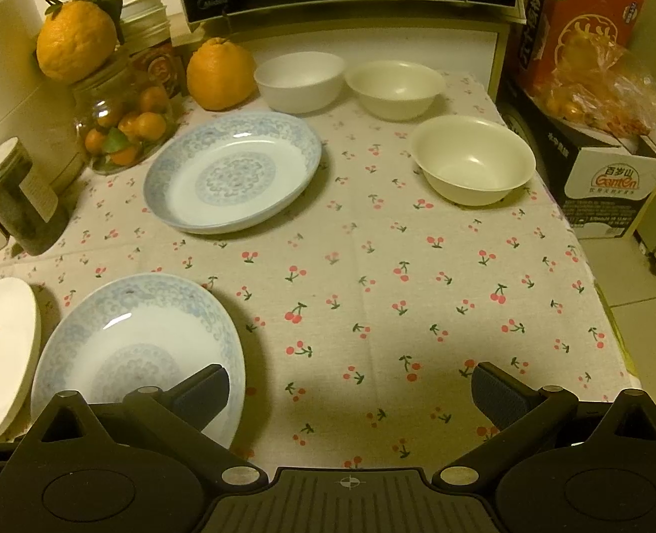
Prompt: Given 100 millimeters, is pixel (86, 410) nearer the camera than that?
Response: Yes

Prompt: How far does pixel (217, 138) lie from the point of view of this shot?
Response: Roughly 391 millimeters

Prompt: From where the camera stands, is pixel (622, 263) or pixel (479, 395) closer?
Response: Pixel (479, 395)

Prompt: Between pixel (551, 94) and pixel (574, 344), what's closest to the camera?
Response: Pixel (574, 344)

